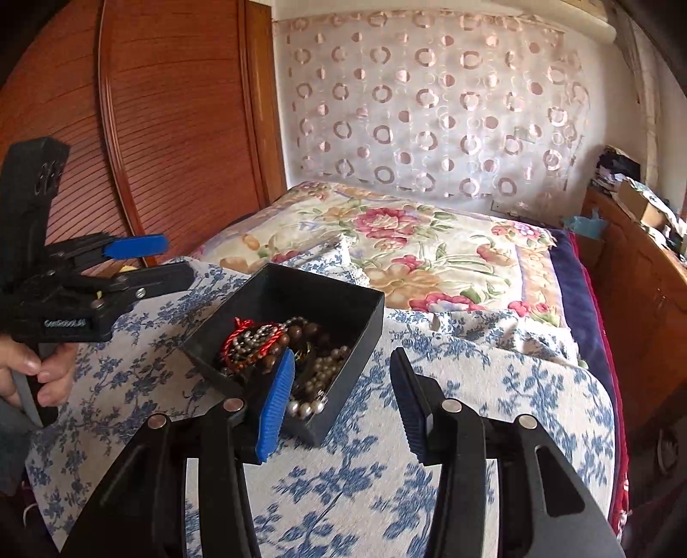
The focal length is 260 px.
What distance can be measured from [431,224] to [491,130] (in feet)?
3.484

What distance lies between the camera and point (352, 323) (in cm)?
23.8

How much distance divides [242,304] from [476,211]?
1.966 meters

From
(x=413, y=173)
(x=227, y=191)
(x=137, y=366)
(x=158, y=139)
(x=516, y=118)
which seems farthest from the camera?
(x=413, y=173)

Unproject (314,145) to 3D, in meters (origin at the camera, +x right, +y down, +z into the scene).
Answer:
(-0.228, -1.190, 1.948)

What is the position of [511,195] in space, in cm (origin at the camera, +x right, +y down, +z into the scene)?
(121.6, -67.5, 152.9)

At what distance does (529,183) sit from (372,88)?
1301mm

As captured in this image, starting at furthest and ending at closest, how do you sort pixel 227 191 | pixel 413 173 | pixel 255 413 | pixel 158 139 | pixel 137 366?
pixel 413 173 → pixel 227 191 → pixel 158 139 → pixel 137 366 → pixel 255 413

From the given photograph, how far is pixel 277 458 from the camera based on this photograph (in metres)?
0.166

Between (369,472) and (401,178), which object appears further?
(401,178)

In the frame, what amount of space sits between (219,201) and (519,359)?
119.6cm

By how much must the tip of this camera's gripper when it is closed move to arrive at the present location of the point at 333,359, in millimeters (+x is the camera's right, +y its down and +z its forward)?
(-8, 19, 74)

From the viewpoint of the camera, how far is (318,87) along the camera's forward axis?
63.34 inches

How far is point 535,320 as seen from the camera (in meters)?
0.594

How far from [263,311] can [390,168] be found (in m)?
1.887

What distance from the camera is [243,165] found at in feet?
3.641

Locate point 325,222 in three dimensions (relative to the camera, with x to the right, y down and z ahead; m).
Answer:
(-0.071, -0.289, 1.112)

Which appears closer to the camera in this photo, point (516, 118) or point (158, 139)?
point (158, 139)

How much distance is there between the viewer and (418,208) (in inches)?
45.67

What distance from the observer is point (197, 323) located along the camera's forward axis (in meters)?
0.283

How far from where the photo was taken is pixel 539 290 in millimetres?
694

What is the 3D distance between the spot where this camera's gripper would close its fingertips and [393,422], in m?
0.096

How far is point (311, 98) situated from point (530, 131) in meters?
1.653

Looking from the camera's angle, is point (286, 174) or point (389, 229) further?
point (286, 174)

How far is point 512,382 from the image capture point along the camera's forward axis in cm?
19.7

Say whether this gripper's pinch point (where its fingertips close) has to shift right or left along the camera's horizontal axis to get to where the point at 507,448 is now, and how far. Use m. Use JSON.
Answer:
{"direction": "right", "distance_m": 0.049}

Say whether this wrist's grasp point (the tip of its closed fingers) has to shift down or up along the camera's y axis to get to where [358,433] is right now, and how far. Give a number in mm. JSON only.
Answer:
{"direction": "down", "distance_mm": 74}
